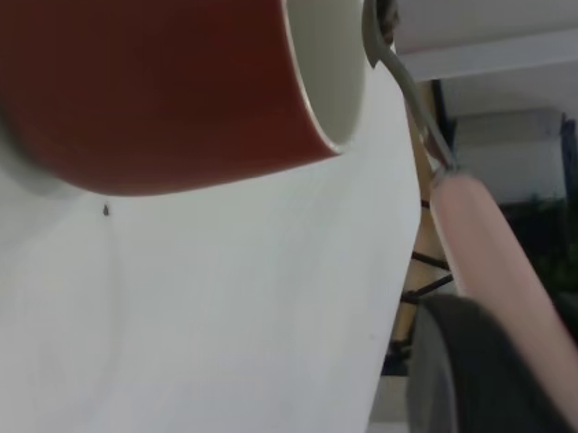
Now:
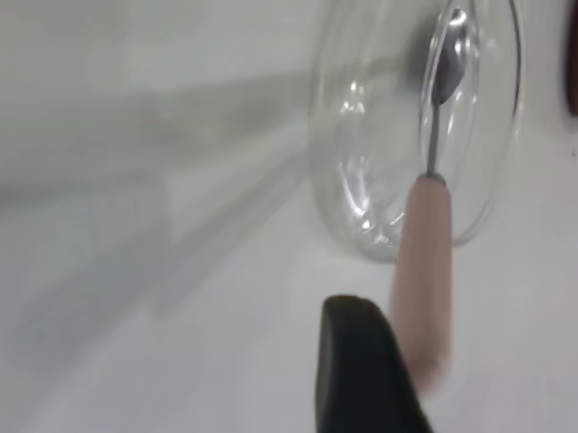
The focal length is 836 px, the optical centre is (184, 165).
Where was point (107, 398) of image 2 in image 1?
out of view
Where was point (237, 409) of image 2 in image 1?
out of view
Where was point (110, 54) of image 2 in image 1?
out of view
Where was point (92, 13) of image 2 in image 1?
out of view
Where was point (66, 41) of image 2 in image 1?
out of view
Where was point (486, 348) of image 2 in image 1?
out of view
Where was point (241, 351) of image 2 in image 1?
out of view
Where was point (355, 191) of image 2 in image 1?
out of view
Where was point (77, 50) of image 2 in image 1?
out of view
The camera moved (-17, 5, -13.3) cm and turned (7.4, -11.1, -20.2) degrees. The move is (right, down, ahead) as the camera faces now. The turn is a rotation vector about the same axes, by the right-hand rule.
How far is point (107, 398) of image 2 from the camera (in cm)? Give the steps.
In image 1: out of view, so can't triangulate
Depth ≈ 17.0 cm
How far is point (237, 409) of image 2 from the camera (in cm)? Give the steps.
In image 1: out of view, so can't triangulate
Depth ≈ 21.0 cm
